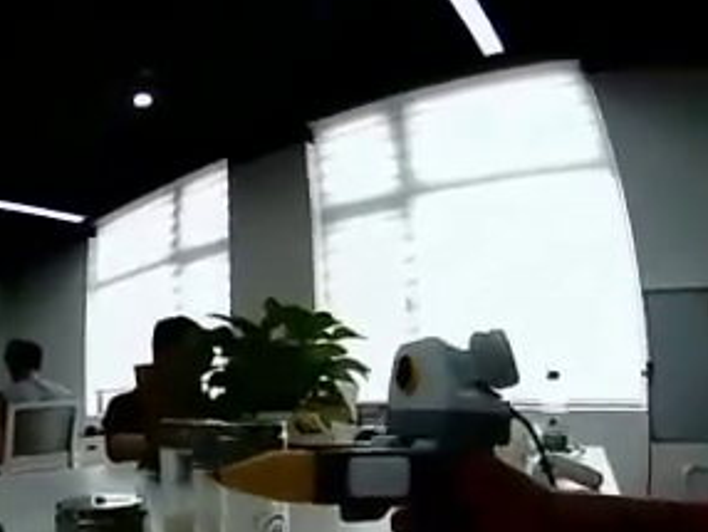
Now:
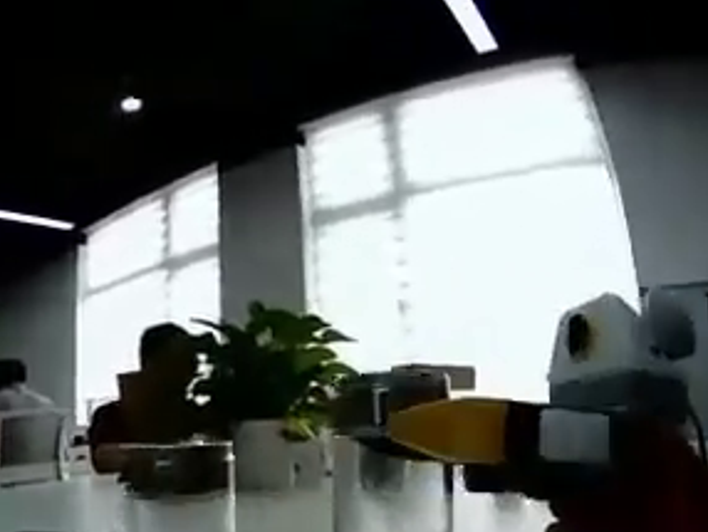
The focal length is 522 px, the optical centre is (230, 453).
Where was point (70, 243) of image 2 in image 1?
[80, 236]
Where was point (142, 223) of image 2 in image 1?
[151, 217]
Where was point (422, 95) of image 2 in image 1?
[429, 96]
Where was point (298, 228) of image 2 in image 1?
[307, 225]
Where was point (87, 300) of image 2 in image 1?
[97, 293]
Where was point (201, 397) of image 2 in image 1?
[216, 389]
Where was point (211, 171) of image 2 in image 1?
[221, 167]
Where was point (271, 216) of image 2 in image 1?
[280, 213]
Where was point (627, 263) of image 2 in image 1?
[631, 266]
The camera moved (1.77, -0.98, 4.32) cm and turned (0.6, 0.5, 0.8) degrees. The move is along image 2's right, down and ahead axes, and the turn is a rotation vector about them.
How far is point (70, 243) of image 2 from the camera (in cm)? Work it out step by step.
In image 1: (80, 236)
Lens distortion: too large to triangulate
Depth ≈ 423.7 cm
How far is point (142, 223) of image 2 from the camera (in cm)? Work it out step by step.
In image 1: (151, 217)
Lens distortion: too large to triangulate
Depth ≈ 367.5 cm
